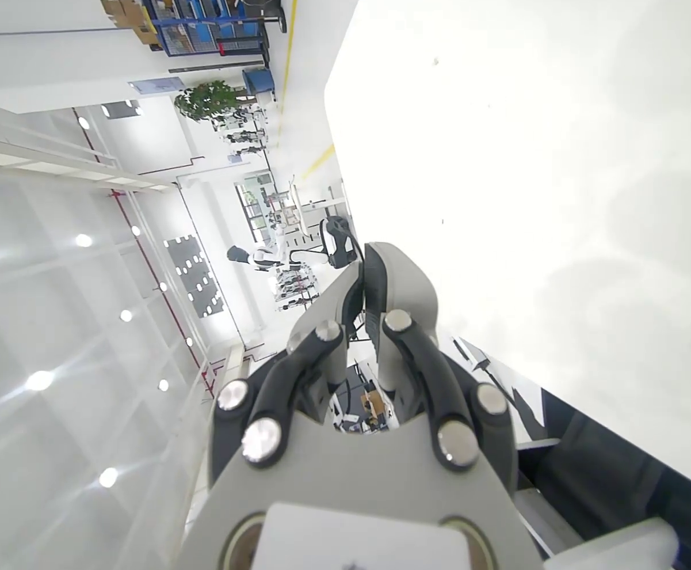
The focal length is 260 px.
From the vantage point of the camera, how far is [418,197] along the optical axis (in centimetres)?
42.2

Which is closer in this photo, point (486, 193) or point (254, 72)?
point (486, 193)

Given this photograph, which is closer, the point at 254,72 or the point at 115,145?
the point at 254,72

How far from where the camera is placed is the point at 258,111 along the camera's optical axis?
503.2 cm

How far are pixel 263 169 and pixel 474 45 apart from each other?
22.483ft

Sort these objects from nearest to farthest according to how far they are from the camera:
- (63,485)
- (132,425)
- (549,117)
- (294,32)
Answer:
(549,117), (294,32), (63,485), (132,425)

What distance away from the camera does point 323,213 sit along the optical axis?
3.701 m

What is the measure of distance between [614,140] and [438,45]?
0.227 meters

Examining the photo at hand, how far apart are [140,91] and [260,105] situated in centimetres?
185.5

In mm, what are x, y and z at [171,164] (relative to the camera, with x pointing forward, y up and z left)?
(5958, 2816, 4006)

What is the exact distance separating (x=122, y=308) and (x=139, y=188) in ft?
9.288

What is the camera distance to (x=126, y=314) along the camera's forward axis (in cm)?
534.0

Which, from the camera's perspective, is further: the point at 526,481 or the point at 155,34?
the point at 155,34

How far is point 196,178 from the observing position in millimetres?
6036

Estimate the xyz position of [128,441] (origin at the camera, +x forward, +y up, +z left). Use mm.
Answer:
(4773, -2506, 3529)

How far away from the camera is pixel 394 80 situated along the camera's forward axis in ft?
1.213

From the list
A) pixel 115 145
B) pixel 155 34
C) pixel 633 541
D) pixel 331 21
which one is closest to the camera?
pixel 633 541

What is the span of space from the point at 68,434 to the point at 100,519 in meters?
1.229

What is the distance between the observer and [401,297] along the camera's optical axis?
9.8cm

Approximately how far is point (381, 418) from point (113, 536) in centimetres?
410.4

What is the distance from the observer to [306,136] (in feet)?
12.070

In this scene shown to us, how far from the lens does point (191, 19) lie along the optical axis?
3.245 m

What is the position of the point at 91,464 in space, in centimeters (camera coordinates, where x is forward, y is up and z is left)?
(417.3, -248.8, 356.8)
